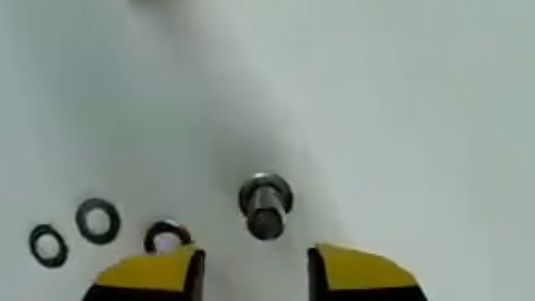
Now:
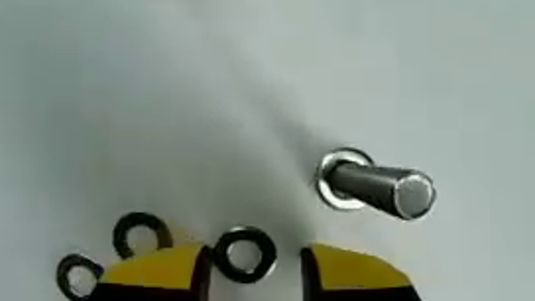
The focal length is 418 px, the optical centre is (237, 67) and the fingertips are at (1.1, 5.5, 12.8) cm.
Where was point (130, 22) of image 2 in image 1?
[113, 45]
